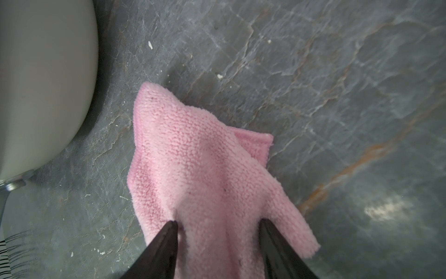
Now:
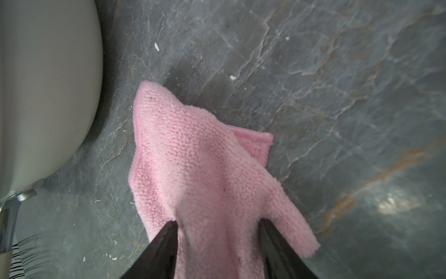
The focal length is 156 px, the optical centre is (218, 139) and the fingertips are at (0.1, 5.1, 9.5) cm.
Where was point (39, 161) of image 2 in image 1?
[30, 152]
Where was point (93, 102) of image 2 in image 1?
[86, 97]
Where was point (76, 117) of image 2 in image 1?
[68, 110]
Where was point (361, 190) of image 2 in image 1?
[332, 183]
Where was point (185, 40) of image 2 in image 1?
[176, 40]
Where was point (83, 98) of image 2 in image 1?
[76, 92]
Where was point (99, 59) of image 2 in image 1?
[94, 55]
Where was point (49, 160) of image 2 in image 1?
[39, 151]
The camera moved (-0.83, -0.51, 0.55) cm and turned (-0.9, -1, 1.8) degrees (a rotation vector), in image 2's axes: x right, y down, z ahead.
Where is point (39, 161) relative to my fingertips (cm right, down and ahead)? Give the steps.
Same point in image 1: (30, 152)
Lens distortion: small
Corrected for the turn = (30, 152) rotated by (0.9, 1, -1.8) degrees = (37, 155)
Disparity in y = 155 − 161 = -6 px, too small to triangulate
Depth ≈ 13.0 cm
Right of the camera = (x − centre x) × depth / focal length = (39 − 218) × 13.0 / 156 = -14.9 cm
Down from the camera = (y − centre y) × depth / focal length = (161 − 139) × 13.0 / 156 = 1.8 cm
From the fingertips = (right, down, depth) − fingertips = (-14.9, 1.8, 13.0) − (0.1, 5.1, 9.5) = (-15.0, -3.3, 3.5) cm
Between the fingers? no
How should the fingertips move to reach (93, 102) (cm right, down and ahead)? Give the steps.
Same point in image 1: (86, 97)
Lens distortion: small
Corrected for the turn = (86, 97) rotated by (0.9, 1, -1.8) degrees = (89, 99)
Disparity in x = 89 − 93 = -4 px, too small to triangulate
Depth ≈ 16.2 cm
Right of the camera ≈ -13.1 cm
Down from the camera ≈ -3.5 cm
From the fingertips = (right, down, depth) − fingertips = (-13.1, -3.5, 16.2) − (0.1, 5.1, 9.5) = (-13.2, -8.6, 6.7) cm
Between the fingers? no
